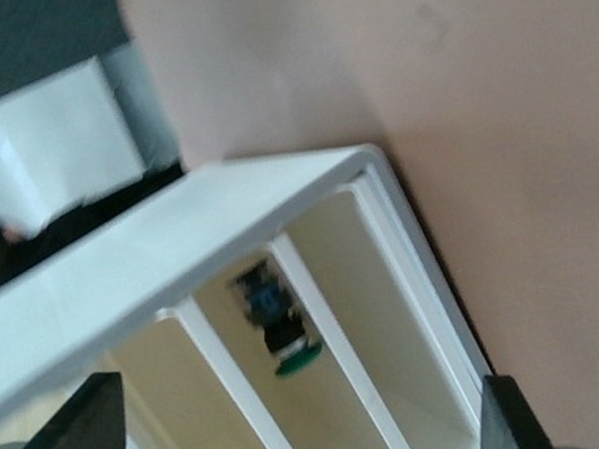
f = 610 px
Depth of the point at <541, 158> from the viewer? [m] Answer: ~0.283 metres.
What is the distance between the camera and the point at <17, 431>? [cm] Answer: ~33.4 centimetres.
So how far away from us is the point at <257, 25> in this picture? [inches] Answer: ~17.7 inches.
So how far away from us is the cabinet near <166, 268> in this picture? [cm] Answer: ~37.0 centimetres.
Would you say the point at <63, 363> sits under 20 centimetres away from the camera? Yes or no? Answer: No.
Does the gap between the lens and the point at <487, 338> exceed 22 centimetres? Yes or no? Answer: Yes.
